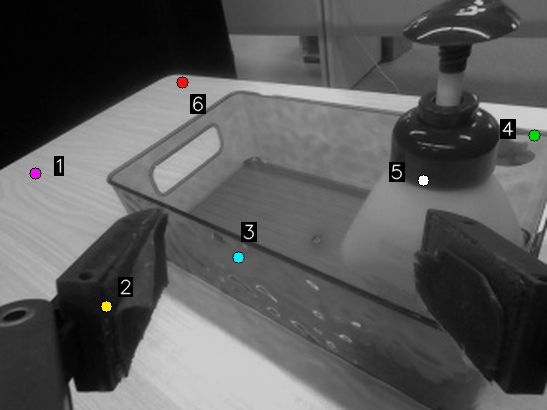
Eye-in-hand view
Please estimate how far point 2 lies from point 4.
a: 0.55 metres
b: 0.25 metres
b
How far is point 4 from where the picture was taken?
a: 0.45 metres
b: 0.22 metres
b
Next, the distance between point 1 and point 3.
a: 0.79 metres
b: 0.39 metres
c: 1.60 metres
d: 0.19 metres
b
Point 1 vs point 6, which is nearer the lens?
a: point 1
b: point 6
a
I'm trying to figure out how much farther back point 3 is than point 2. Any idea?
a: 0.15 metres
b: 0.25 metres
a
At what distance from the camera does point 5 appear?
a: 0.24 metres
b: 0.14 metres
b
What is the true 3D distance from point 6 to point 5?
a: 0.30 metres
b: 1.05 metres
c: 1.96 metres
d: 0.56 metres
d
